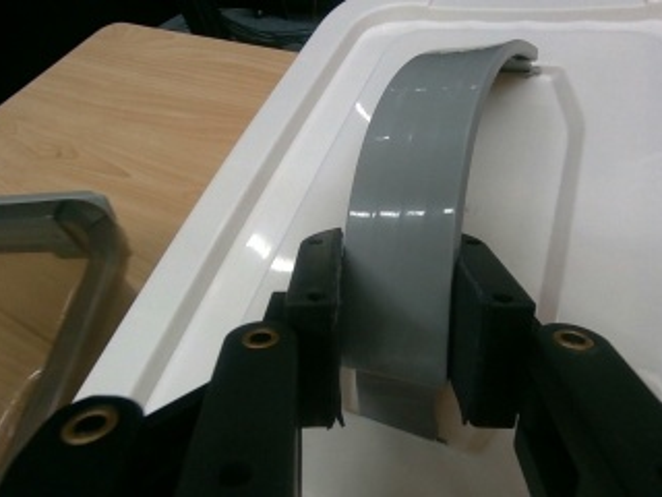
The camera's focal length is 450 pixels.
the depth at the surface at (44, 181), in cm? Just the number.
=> 40.2
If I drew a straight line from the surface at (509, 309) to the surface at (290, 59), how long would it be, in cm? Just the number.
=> 42.8
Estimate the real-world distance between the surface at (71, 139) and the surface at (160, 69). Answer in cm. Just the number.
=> 11.7
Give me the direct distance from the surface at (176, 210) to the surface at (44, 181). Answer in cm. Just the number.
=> 14.6
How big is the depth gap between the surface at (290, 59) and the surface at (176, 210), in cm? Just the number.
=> 9.1
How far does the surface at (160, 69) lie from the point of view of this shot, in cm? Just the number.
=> 47.5
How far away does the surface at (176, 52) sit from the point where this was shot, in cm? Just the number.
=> 49.0
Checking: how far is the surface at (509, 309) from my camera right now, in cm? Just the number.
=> 6.8
